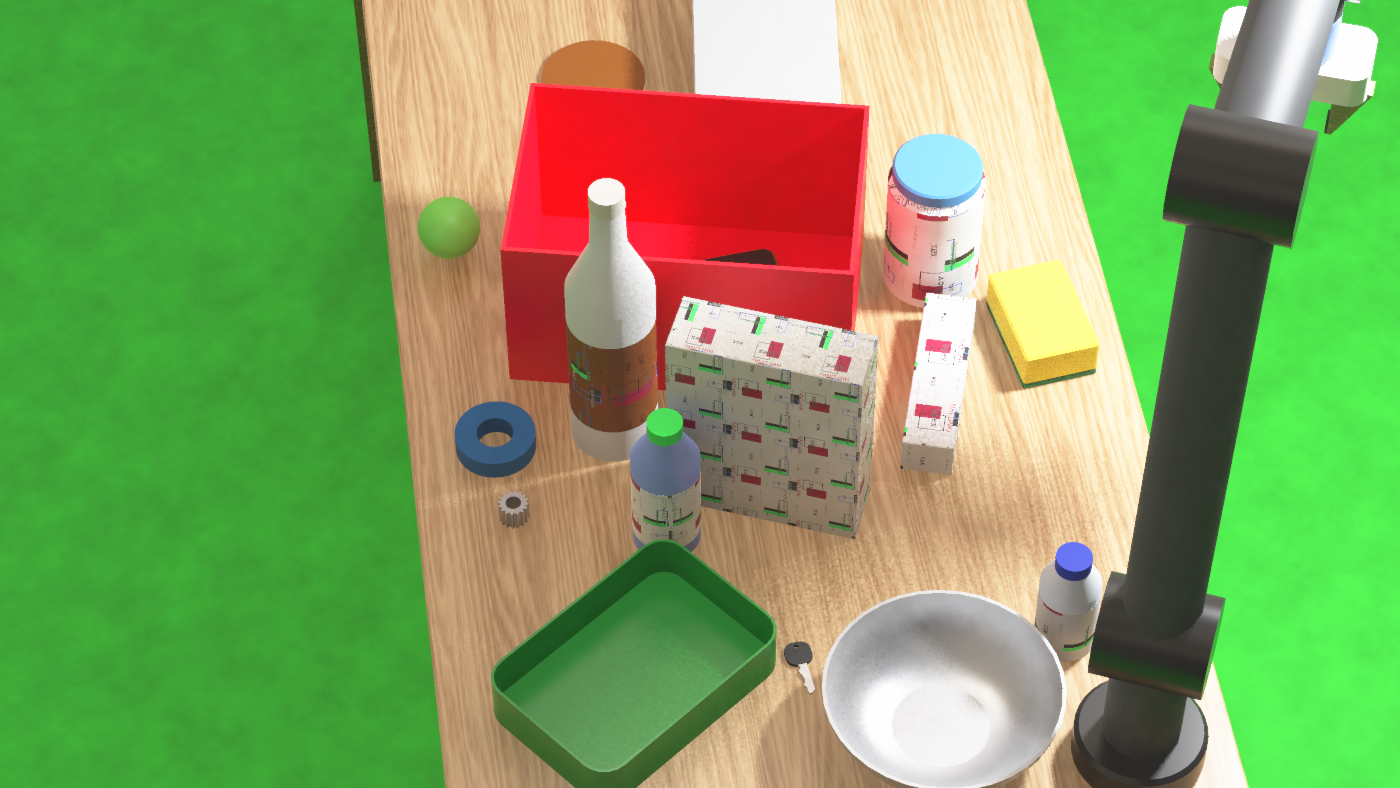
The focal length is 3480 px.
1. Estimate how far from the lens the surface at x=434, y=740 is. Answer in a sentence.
The camera sees the surface at x=434, y=740 at a depth of 3.78m.
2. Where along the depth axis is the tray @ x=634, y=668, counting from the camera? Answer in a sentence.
The depth of the tray @ x=634, y=668 is 2.87m.
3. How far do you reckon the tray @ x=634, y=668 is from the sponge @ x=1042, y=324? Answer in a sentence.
The distance of the tray @ x=634, y=668 from the sponge @ x=1042, y=324 is about 0.49m.
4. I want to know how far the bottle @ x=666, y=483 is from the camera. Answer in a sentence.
Along the camera's viewing axis, the bottle @ x=666, y=483 is 2.86m out.
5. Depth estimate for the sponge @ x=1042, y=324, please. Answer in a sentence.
The distance from the camera to the sponge @ x=1042, y=324 is 3.06m.
